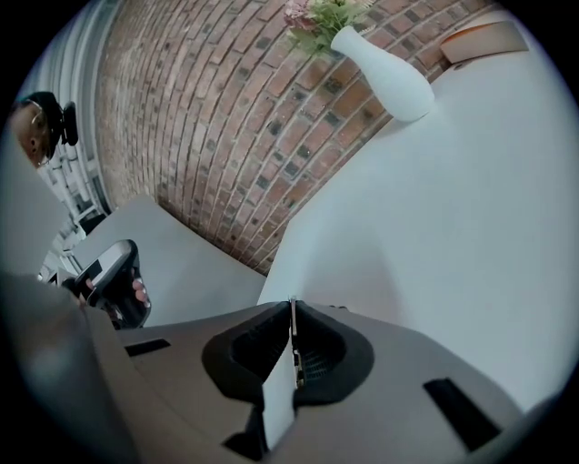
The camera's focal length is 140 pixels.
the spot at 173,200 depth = 25.2 inches
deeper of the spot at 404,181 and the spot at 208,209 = The spot at 208,209
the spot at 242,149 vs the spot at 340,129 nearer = The spot at 340,129
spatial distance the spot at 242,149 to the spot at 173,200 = 22.2 inches
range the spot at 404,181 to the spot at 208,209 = 28.9 inches
